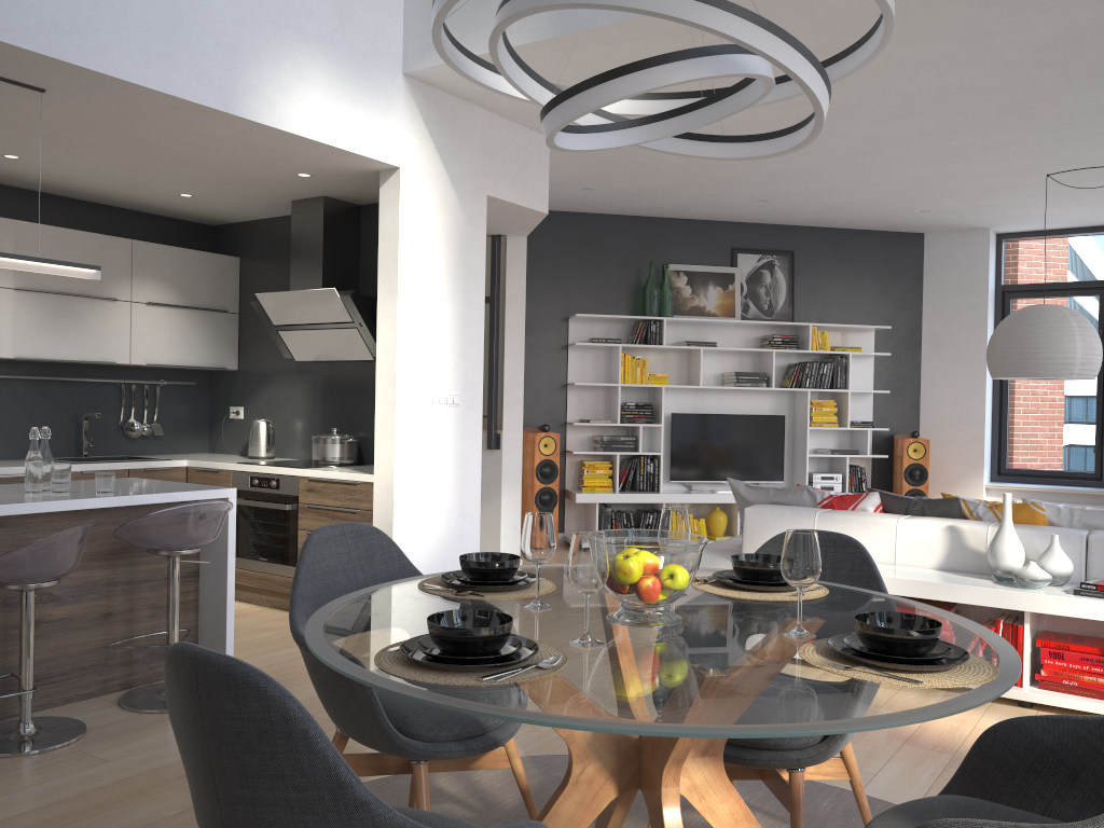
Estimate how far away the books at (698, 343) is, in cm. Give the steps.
Endpoints: (674, 343), (717, 344)
True size ≈ 38.6 cm
Apparent size = sqrt((717 - 674)^2 + (344 - 343)^2) = 43 px
Focal length ≈ 960 px
Depth = focal length * true size / apparent size = 960 * 38.6 / 43 = 861.8 cm
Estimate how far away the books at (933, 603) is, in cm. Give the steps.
Endpoints: (909, 599), (955, 606)
True size ≈ 21.6 cm
Apparent size = sqrt((955 - 909)^2 + (606 - 599)^2) = 47 px
Depth = focal length * true size / apparent size = 960 * 21.6 / 47 = 441.2 cm
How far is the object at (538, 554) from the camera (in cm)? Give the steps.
Endpoints: (538, 511), (538, 610)
True size ≈ 23.2 cm
Apparent size = 610 - 511 = 99 px
Depth = focal length * true size / apparent size = 960 * 23.2 / 99 = 225.0 cm
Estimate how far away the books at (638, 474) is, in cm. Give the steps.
Endpoints: (642, 456), (638, 492)
True size ≈ 32.6 cm
Apparent size = sqrt((642 - 638)^2 + (492 - 456)^2) = 36 px
Depth = focal length * true size / apparent size = 960 * 32.6 / 36 = 869.3 cm
